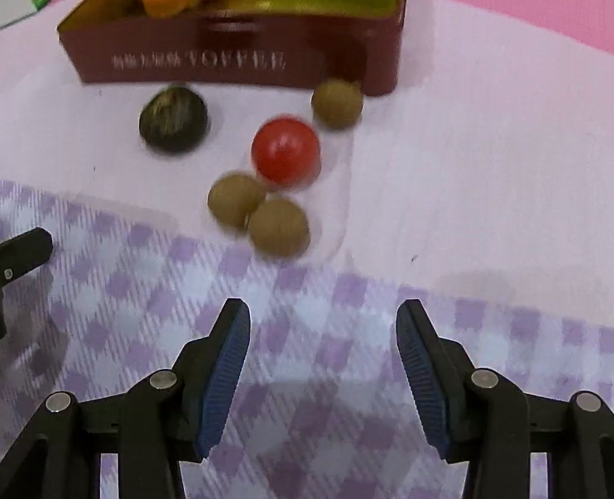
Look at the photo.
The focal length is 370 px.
<question>Determine whether point (320,463) is located at a distance greater than 3 inches from the camera. Return a boolean.</question>
<answer>True</answer>
<question>what is distance between point (24,165) and point (221,85)
Report lengths in inches.</question>
<answer>Approximately 5.9 inches</answer>
<question>Work out how far point (221,131) is from point (580,37). Report lengths in inches.</question>
<answer>Approximately 12.1 inches</answer>
<question>Tell me how far into the scene point (221,85) sits, measured from the camera. Report lengths in inches.</question>
<answer>Approximately 8.1 inches</answer>
<question>If you measured straight from point (106,306) to point (276,137) with a ruler, what would you get? Report lengths in inches.</question>
<answer>Approximately 4.4 inches</answer>
<question>Estimate the distance from the camera to point (276,137). Report lengths in inches.</question>
<answer>Approximately 6.0 inches</answer>
